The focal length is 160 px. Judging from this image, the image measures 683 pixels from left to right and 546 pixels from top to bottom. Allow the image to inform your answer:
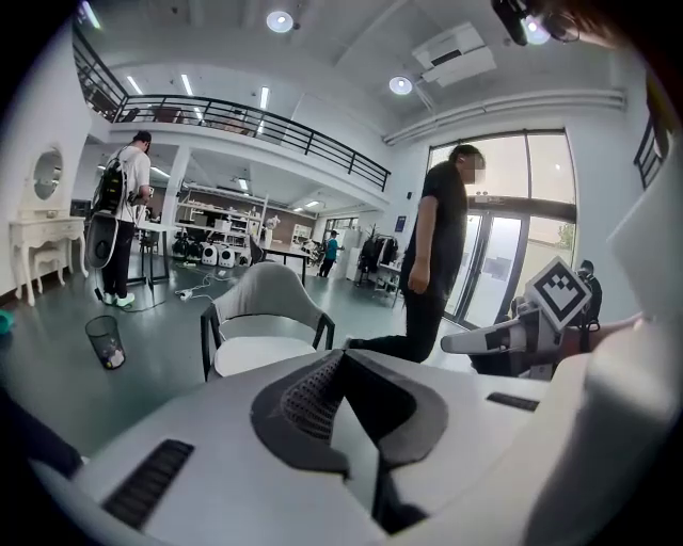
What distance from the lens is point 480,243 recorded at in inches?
104.66

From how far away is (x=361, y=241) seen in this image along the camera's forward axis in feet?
16.71

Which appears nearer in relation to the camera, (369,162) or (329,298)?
(329,298)

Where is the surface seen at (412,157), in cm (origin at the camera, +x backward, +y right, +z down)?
(-395.7, 209.3, -344.1)

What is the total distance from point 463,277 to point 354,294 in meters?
2.39

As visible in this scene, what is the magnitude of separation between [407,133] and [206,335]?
19.128 ft

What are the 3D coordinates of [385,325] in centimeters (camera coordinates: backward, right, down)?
(-228.3, 65.2, 78.8)

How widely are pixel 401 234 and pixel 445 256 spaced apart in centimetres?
365.0

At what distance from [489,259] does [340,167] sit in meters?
4.17

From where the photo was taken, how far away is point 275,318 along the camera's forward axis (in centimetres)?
171.0

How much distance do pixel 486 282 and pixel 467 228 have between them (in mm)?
1198

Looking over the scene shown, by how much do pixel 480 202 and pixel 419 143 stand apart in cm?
269.0

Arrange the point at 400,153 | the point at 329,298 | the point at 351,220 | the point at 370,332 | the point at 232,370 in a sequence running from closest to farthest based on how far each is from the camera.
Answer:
the point at 232,370 < the point at 370,332 < the point at 329,298 < the point at 400,153 < the point at 351,220

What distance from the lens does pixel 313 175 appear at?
11.288 feet

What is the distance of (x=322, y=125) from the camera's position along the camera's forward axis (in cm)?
340.5

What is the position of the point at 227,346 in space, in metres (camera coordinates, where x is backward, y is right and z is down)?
(-0.535, -0.457, 0.294)

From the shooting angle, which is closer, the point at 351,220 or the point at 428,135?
the point at 428,135

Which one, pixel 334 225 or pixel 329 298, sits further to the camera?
pixel 334 225

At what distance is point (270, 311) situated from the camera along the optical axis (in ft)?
2.56

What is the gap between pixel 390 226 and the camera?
14.468 ft

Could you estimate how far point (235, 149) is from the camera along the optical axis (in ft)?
8.23

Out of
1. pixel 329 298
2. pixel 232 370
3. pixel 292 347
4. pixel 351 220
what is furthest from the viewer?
pixel 351 220

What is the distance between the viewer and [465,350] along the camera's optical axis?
15.4 centimetres
